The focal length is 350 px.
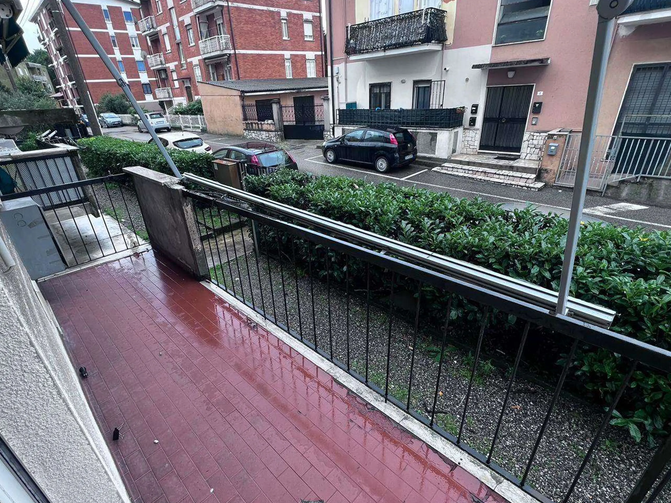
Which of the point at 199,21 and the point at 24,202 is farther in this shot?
the point at 199,21

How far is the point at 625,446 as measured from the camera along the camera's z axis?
255 cm

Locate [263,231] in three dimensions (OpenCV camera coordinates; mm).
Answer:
(-1093, -301, 5172)

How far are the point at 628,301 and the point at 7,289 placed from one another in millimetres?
3352

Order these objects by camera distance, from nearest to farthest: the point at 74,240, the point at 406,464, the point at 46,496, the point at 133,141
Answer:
1. the point at 46,496
2. the point at 406,464
3. the point at 74,240
4. the point at 133,141

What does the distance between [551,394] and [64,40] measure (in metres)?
15.0

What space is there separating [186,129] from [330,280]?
2759 centimetres

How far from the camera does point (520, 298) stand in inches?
73.9

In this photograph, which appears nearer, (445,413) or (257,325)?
(445,413)

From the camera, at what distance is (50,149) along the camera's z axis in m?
7.29

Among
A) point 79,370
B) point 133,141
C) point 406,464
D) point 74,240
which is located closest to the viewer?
point 406,464

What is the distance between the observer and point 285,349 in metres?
2.99

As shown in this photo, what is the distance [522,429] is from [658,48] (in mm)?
11308

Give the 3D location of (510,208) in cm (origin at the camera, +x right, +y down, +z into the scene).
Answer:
(197, -48, 404)

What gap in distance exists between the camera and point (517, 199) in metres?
9.44

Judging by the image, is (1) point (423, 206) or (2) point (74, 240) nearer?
(1) point (423, 206)

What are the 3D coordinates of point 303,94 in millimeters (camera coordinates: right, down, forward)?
(-2112, -10066, 22510)

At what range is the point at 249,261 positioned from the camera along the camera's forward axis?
5.40 meters

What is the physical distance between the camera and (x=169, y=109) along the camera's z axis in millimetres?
31997

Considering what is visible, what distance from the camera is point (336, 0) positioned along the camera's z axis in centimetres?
1495

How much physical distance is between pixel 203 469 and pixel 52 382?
51.3 inches

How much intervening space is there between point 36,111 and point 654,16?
12390mm

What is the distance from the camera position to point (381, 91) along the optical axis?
1517 cm
